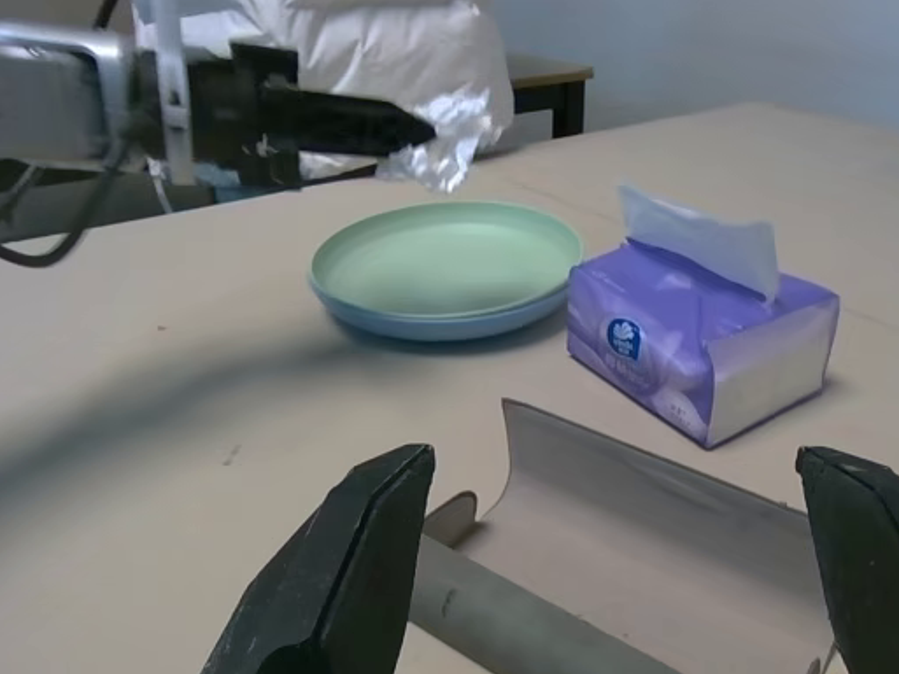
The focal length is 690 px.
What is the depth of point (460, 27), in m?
0.736
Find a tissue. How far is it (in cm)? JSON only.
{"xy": [687, 317], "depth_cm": 34.3}
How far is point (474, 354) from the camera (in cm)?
41.7
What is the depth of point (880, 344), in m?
0.436
